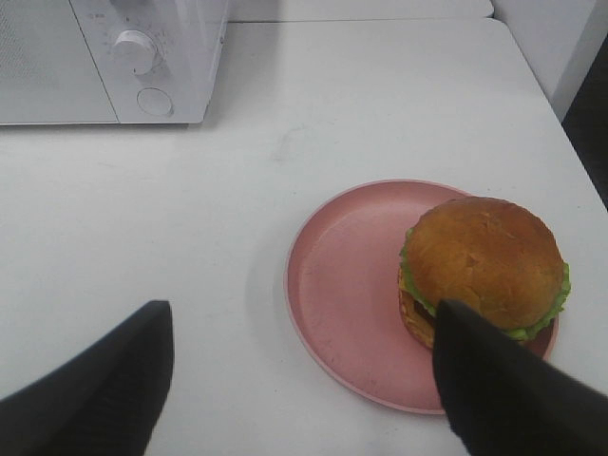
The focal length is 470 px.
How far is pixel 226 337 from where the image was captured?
1.243ft

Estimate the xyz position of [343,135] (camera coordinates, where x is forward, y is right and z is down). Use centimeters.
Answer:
(52.9, 4.4, -8.3)

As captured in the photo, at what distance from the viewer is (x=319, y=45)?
0.646 meters

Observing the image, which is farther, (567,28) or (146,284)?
(567,28)

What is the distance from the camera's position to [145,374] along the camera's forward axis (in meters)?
0.099

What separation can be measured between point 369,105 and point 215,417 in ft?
1.236

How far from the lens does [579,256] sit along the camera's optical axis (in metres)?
0.420

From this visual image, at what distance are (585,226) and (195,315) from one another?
1.178 ft

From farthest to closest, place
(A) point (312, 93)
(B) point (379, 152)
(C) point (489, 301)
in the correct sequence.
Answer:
(A) point (312, 93) > (B) point (379, 152) > (C) point (489, 301)

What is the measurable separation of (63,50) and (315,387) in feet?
1.258

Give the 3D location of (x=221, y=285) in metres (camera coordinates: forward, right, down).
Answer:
(0.409, -0.071, 0.065)

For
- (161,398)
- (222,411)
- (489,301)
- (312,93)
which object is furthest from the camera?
(312,93)

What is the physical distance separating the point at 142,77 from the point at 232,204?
15.6 cm

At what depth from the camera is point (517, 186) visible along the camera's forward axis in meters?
0.474

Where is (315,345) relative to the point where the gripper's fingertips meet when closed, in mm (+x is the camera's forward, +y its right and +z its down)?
(243, 9, 72)

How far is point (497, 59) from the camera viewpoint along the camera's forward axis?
0.616 m

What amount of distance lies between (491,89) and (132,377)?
576 mm

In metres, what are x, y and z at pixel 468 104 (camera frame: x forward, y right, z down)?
(0.558, 0.192, -0.123)

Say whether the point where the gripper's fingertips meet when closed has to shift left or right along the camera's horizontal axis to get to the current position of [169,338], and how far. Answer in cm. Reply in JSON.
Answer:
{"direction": "left", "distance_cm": 3.2}

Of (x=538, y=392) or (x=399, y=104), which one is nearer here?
(x=538, y=392)

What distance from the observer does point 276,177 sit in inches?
19.28

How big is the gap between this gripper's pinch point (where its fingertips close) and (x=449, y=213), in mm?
219

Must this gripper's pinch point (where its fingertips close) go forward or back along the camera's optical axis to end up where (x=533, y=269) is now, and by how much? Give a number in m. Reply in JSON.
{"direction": "forward", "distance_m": 0.163}

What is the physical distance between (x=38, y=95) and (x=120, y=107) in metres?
0.081

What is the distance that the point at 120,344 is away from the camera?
0.091m

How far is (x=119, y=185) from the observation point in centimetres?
48.8

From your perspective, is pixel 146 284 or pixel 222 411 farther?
pixel 146 284
